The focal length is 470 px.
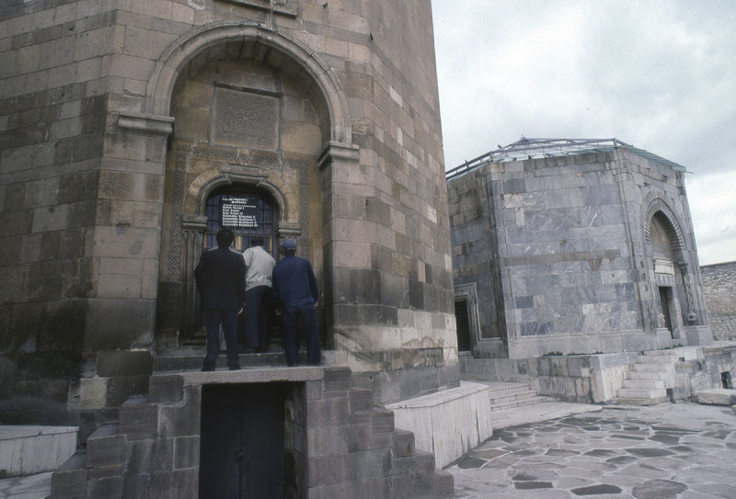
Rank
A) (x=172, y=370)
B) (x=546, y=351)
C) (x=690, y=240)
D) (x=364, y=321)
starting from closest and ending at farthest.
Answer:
(x=172, y=370), (x=364, y=321), (x=546, y=351), (x=690, y=240)

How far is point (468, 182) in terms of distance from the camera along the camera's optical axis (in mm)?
15922

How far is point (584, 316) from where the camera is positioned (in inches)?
543

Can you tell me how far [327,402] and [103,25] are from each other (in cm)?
571

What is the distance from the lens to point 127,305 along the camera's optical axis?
17.8 feet

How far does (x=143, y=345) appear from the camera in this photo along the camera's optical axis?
5367mm

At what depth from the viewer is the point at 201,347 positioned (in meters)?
6.19

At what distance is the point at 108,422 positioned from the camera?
16.3ft

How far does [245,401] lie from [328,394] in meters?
1.27

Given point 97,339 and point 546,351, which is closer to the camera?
point 97,339

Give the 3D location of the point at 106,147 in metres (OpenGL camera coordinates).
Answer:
(-3.24, 1.26, -5.76)

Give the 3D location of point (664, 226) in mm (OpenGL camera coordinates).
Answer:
(10489, 813, -16469)

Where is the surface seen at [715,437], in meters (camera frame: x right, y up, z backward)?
(5.30, -2.88, -7.11)

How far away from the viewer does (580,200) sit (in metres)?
14.6

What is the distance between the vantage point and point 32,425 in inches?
199

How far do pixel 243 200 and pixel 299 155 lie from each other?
113 cm

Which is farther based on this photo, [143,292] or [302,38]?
[302,38]

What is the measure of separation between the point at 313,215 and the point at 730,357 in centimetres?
1451

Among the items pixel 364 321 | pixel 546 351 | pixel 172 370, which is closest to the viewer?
pixel 172 370

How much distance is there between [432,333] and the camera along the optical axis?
8.12 metres

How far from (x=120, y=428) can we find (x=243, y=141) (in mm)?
4388

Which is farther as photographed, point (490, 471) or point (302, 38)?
point (302, 38)

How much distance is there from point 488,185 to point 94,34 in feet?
38.4
